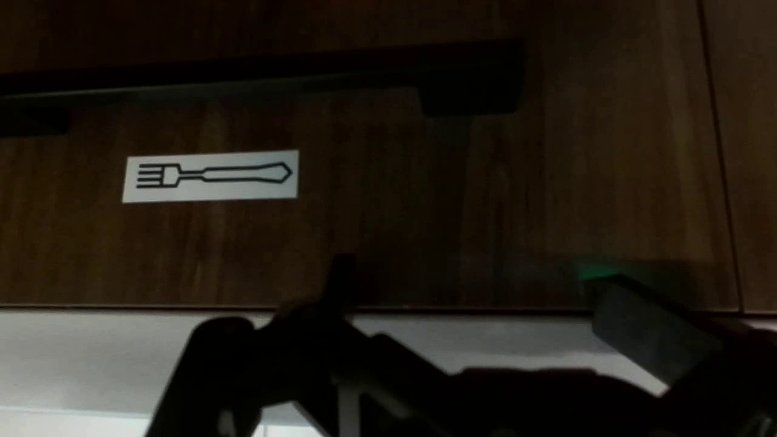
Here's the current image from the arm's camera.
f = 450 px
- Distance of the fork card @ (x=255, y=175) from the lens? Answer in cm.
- Estimated at 17.1 cm.
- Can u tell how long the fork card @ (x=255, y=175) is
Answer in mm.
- It's 71 mm long.
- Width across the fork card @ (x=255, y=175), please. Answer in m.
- Looks like 0.018 m.
